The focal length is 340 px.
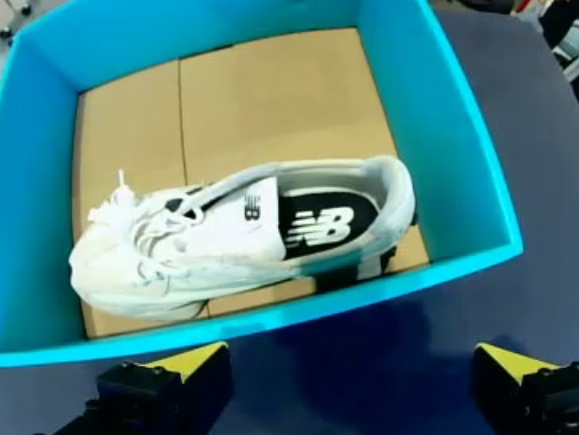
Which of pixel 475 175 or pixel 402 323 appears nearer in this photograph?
pixel 475 175

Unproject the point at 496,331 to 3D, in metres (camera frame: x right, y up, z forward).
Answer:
(0.206, -0.118, 0.281)

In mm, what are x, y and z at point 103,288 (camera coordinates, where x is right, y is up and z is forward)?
(-149, -53, 233)

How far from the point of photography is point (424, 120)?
246 mm

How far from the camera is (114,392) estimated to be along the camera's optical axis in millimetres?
71

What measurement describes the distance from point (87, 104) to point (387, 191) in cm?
36.4

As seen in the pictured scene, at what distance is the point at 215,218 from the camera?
21.5 centimetres

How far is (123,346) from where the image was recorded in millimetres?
157

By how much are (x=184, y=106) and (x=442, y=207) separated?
0.899 feet

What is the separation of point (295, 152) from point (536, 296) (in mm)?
301

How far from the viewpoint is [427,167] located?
25.9 centimetres

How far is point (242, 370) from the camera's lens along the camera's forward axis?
28.5 cm

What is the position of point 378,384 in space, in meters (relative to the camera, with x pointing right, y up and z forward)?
(0.077, -0.156, 0.277)

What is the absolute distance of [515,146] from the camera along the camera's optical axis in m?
0.325

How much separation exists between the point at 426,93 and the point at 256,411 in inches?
12.31

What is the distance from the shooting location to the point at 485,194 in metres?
0.184

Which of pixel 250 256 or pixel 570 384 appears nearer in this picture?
pixel 570 384

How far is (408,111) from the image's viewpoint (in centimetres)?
27.2

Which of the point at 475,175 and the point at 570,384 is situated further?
the point at 475,175

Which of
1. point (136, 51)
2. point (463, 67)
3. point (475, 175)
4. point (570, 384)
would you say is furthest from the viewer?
point (463, 67)

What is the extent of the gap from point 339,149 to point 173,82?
202mm

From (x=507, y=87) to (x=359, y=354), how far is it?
0.371 m

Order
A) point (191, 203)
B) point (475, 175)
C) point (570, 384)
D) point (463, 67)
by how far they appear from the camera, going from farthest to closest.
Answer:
point (463, 67) → point (191, 203) → point (475, 175) → point (570, 384)
